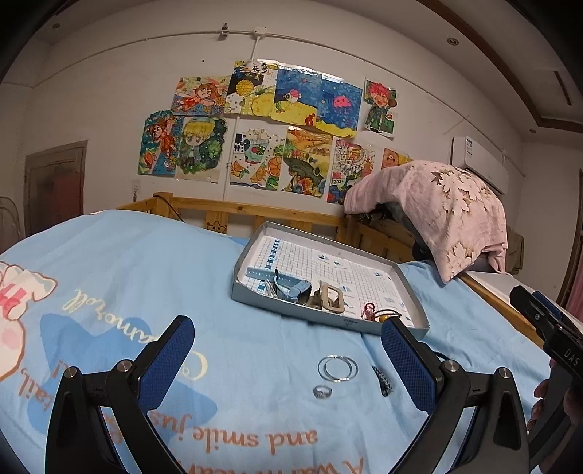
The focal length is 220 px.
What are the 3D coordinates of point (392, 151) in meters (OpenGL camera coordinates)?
(0.648, 0.632, -1.178)

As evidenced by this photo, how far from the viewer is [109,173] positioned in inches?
37.86

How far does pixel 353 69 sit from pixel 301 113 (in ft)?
1.582

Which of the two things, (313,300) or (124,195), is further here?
(124,195)

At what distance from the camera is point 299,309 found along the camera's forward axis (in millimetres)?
315

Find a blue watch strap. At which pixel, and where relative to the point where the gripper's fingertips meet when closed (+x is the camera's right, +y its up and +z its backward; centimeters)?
(276, 278), offset (-1.8, -0.4, -22.9)

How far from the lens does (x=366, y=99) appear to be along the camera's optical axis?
1.045 metres

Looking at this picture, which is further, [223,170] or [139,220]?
[223,170]

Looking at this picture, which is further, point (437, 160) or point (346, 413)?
point (437, 160)

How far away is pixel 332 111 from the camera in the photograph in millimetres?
1053

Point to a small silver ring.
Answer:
(323, 392)

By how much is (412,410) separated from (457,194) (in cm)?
60.9

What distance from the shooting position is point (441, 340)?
0.305 meters

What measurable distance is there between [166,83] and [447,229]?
4.832ft

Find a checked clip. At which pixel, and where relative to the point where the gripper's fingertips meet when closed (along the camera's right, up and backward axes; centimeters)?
(383,381), offset (12.3, -13.0, -10.8)

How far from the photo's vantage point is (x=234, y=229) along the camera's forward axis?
1.178m

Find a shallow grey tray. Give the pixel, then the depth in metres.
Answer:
[251, 297], 0.317 metres

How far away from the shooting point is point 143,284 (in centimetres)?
25.4

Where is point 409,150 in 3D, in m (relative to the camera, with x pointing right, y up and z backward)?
(0.780, 0.669, -1.186)

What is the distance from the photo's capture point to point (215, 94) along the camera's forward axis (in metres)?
0.932

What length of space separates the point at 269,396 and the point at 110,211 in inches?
18.42
